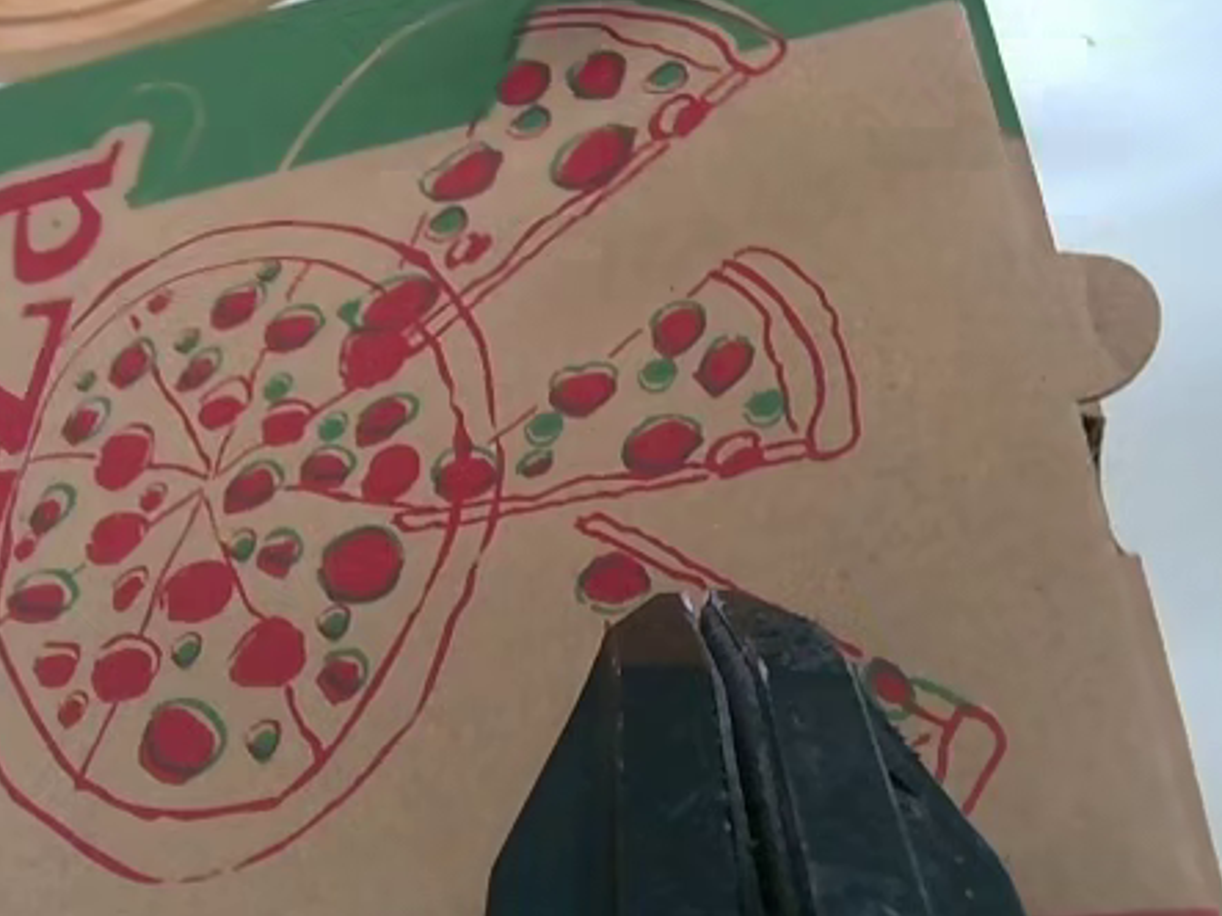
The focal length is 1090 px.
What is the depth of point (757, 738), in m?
0.071
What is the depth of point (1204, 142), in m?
0.230
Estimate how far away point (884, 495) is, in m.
0.105
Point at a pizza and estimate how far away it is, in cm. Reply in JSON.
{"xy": [211, 633], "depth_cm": 12.5}
